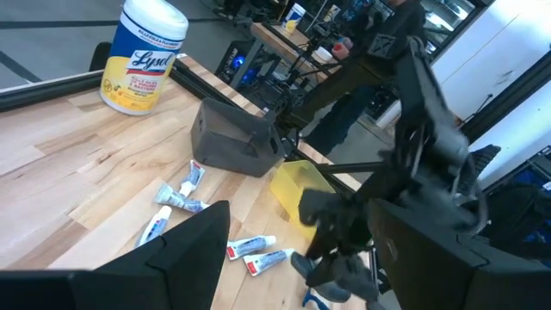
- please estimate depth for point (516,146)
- 3.48 metres
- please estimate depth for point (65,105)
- 0.50 metres
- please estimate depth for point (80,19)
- 2.32 metres
